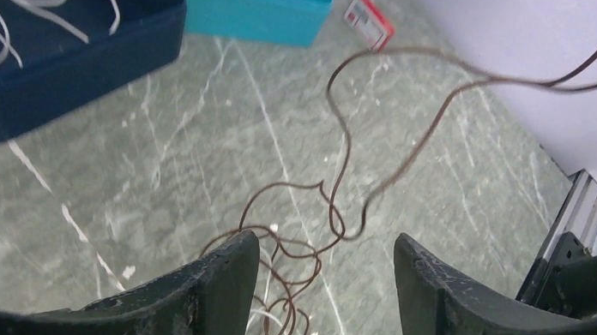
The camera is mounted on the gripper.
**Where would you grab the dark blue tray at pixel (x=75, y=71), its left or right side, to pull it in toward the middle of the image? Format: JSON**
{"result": "right"}

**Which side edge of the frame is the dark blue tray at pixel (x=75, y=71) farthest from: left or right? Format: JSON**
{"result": "right"}

